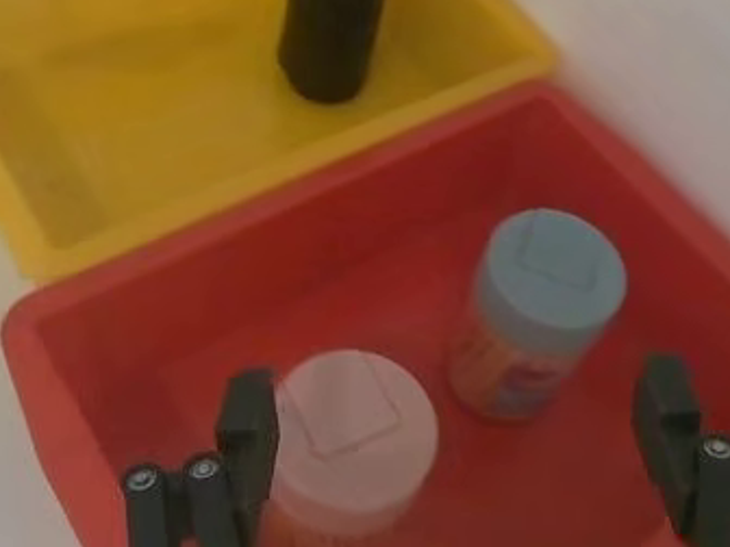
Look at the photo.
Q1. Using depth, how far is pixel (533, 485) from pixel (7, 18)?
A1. 29.9 cm.

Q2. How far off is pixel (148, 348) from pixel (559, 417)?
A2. 16.0 cm.

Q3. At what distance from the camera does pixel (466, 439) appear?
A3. 33.3 cm.

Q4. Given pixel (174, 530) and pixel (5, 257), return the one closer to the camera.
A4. Pixel (174, 530).

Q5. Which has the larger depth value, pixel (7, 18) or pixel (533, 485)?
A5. Pixel (7, 18).

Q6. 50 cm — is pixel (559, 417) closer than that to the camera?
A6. Yep.

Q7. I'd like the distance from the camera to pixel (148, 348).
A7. 31.6 cm.

